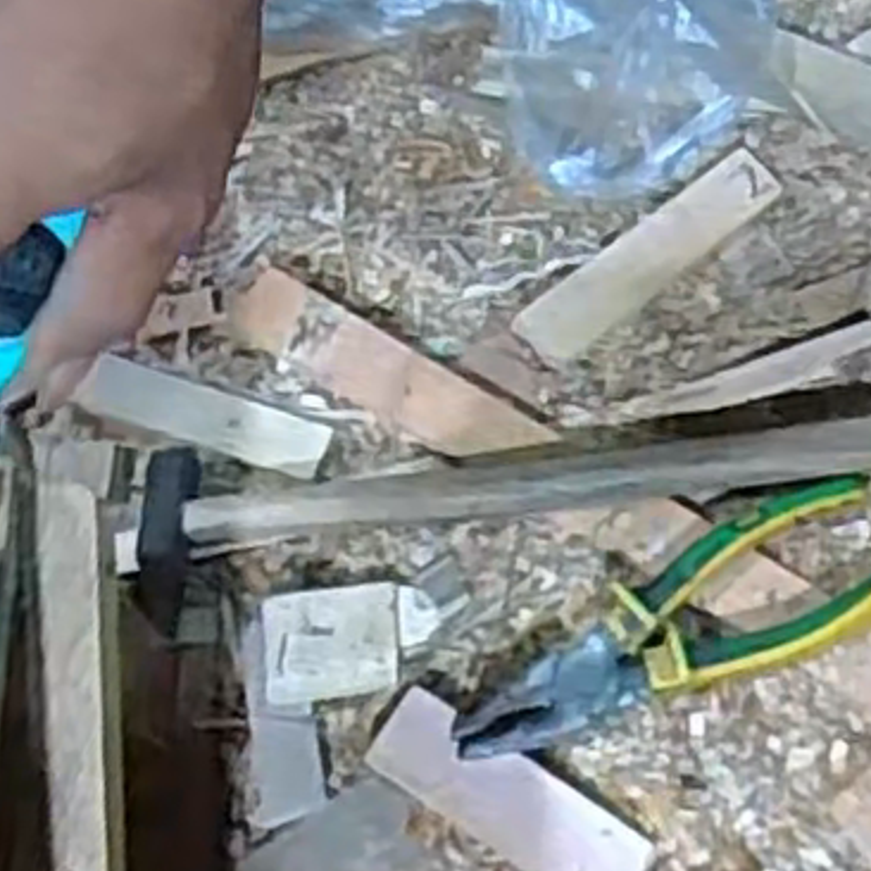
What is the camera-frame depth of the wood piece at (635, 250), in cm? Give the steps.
Edges: (530, 351), (767, 168)
Physical size across the view ~ 12.7 cm
Size in the image = sqrt((767 - 530)**2 + (351 - 168)**2) = 299 px
Focal length ~ 1410 px
Depth = focal length * physical size / size in the image = 1410 * 12.7 / 299 = 59.9 cm
